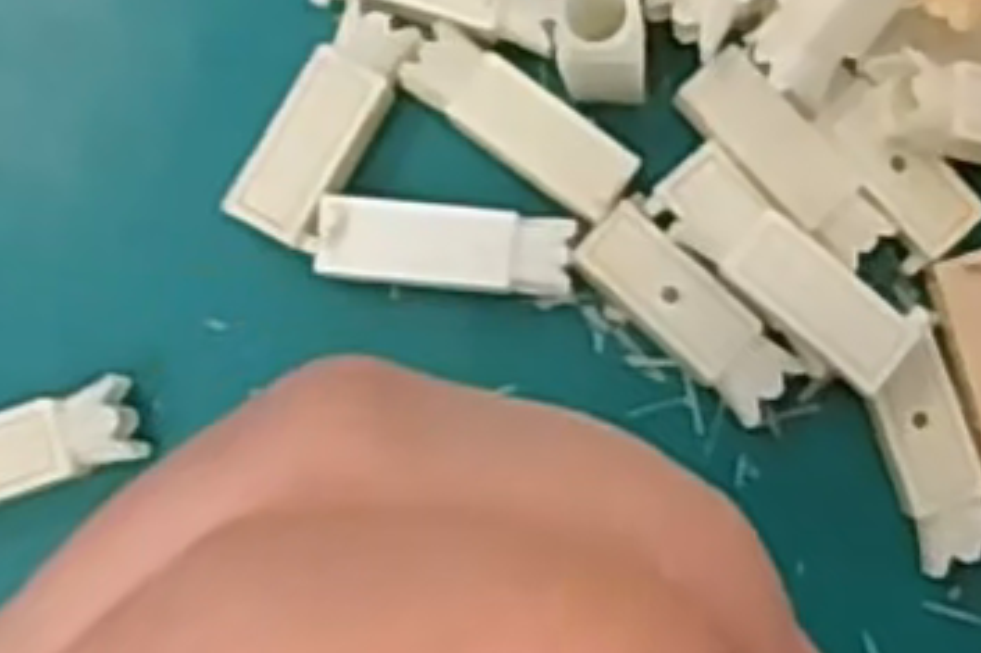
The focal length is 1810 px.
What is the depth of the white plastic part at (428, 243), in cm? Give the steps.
Opposite edges: (315, 235), (572, 260)
Actual span ≈ 6.5 cm
Apparent span = sqrt((572 - 315)^2 + (260 - 235)^2) = 258 px
Depth = focal length * actual span / apparent span = 1810 * 6.5 / 258 = 45.6 cm
